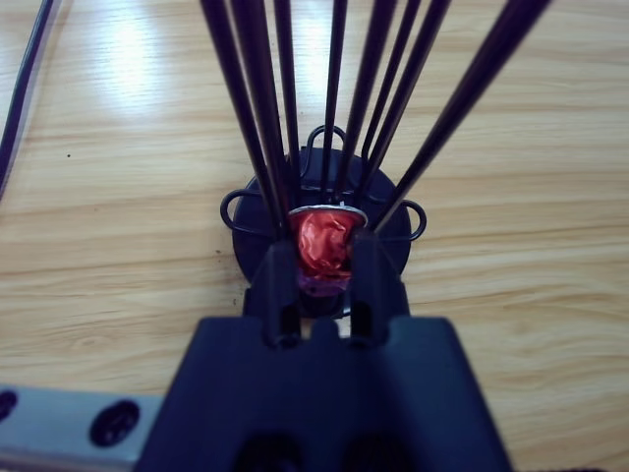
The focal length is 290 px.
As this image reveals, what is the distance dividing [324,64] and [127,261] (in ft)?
0.644

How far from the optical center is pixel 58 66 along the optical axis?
8.05 inches

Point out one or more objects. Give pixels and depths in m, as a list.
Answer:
- red capsule [323, 237]: 0.120 m

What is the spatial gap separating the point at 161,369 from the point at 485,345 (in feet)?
0.625

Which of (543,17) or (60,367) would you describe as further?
(543,17)

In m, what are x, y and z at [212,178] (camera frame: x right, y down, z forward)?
(-0.073, -0.047, 0.192)

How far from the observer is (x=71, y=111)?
196 mm

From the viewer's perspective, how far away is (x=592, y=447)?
169mm

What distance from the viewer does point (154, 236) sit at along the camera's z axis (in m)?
0.180

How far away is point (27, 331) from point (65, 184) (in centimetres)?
9.1

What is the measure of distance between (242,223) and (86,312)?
0.332 feet

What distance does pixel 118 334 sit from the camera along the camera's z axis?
6.45 inches

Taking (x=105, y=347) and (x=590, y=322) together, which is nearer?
(x=105, y=347)

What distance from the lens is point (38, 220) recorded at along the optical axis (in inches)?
6.94

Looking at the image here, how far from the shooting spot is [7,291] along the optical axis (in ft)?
0.540

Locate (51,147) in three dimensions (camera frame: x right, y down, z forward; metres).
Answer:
(-0.180, -0.068, 0.189)

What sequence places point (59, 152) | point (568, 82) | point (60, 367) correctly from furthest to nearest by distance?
point (568, 82)
point (59, 152)
point (60, 367)

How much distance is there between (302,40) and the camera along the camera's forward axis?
0.744 ft
